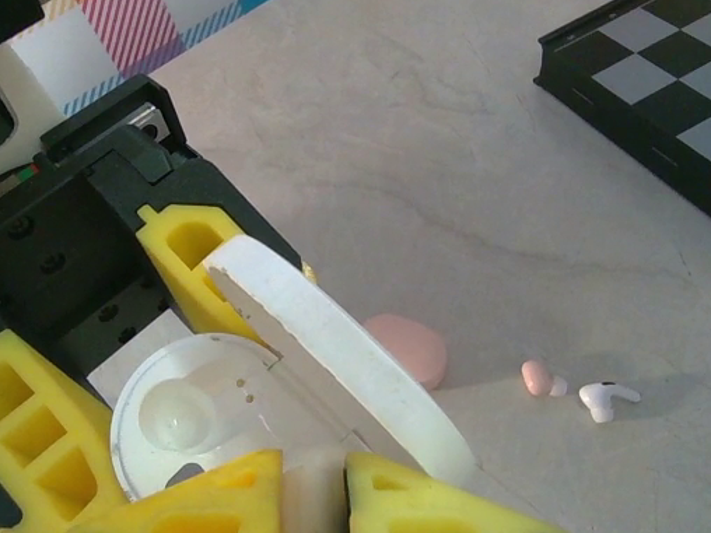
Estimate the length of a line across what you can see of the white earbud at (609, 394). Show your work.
Actual size ≈ 2.4 cm
Opposite edges: (589, 408), (623, 386)
Size in pixels = sqrt((623 - 589)^2 + (408 - 386)^2) = 40 px
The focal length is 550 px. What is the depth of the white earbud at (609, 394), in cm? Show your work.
Depth = focal length * actual size / size in pixels = 550 * 2.4 / 40 = 33.0 cm
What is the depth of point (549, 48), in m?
0.43
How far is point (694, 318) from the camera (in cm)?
33.6
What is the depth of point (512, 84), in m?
0.48
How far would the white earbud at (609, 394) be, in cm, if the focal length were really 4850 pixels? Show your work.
Depth = focal length * actual size / size in pixels = 4850 * 2.4 / 40 = 291.0 cm
